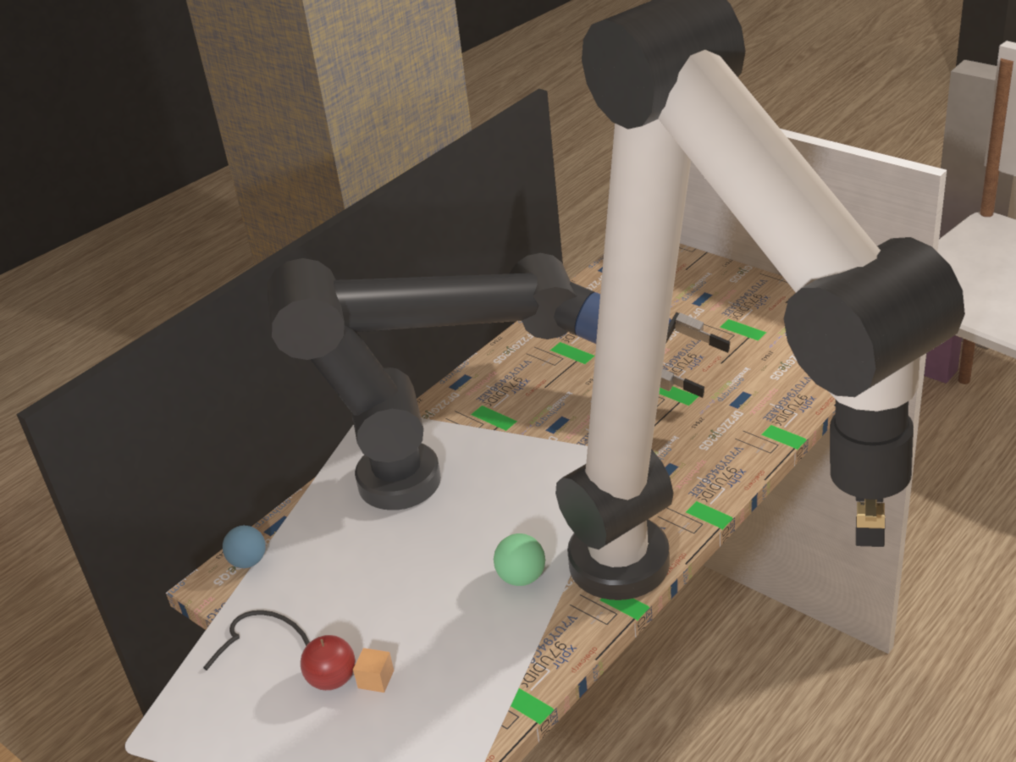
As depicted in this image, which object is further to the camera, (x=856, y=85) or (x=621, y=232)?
(x=856, y=85)

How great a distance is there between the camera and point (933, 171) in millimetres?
1911

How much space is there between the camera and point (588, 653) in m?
1.590

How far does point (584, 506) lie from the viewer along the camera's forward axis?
1.585 metres

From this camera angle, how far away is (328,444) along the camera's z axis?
2.205m

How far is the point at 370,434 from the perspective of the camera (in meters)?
1.750

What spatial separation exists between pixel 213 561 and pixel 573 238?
7.385ft

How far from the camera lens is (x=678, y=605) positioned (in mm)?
2674

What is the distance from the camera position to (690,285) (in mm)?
2198

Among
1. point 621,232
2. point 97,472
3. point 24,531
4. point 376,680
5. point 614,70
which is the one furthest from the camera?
point 24,531

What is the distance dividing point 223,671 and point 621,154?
2.731ft

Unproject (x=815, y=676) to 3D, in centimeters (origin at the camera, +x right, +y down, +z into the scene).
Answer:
(58.5, 56.1, 249.8)

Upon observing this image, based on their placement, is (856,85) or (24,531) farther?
(856,85)

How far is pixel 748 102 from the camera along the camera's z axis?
112.4cm

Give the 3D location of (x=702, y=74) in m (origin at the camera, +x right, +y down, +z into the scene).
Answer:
(0.167, -0.263, 1.128)

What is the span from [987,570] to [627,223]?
5.636 feet

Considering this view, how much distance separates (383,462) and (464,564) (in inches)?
7.37
